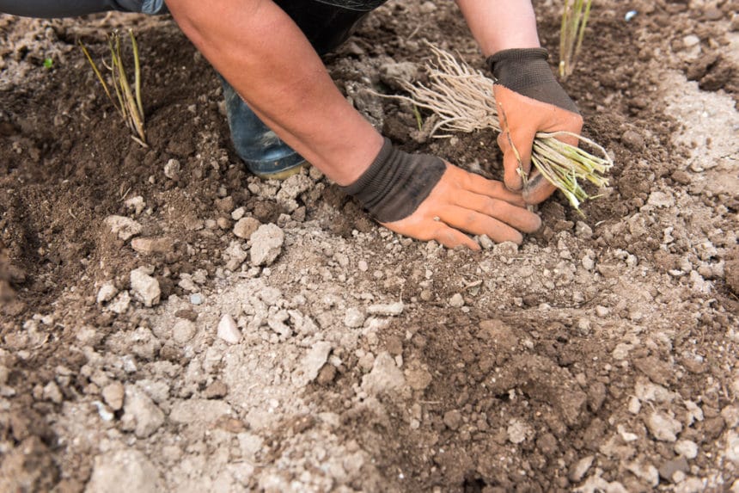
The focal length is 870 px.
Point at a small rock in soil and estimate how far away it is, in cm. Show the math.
Position in the image: (140, 413)
Endpoints: (127, 385), (149, 435)
Span in the image = √((149 - 127)² + (435 - 385)²) = 55 px
Physical span ≈ 4.9 cm
Distance from the camera = focal length · physical span / span in the image = 870 · 4.9 / 55 = 77.5 cm
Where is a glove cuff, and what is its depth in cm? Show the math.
Position in the image: (396, 182)
Endpoints: (357, 200), (442, 161)
Span in the image = √((442 - 357)² + (200 - 161)²) = 94 px
Physical span ≈ 10.1 cm
Distance from the camera = focal length · physical span / span in the image = 870 · 10.1 / 94 = 93.5 cm
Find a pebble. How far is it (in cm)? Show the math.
Position in the image: (124, 473)
Endpoints: (92, 473), (158, 474)
Span in the image = √((158 - 92)² + (474 - 473)²) = 66 px
Physical span ≈ 5.5 cm
Distance from the camera = focal length · physical span / span in the image = 870 · 5.5 / 66 = 72.5 cm
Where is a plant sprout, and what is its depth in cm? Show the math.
Position in the image: (480, 113)
Endpoints: (400, 82), (606, 185)
Span in the image = √((606 - 400)² + (185 - 82)²) = 230 px
Physical span ≈ 26.4 cm
Distance from the camera = focal length · physical span / span in the image = 870 · 26.4 / 230 = 99.9 cm
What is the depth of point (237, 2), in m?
0.803
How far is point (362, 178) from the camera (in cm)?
92.3
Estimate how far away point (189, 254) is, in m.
0.913
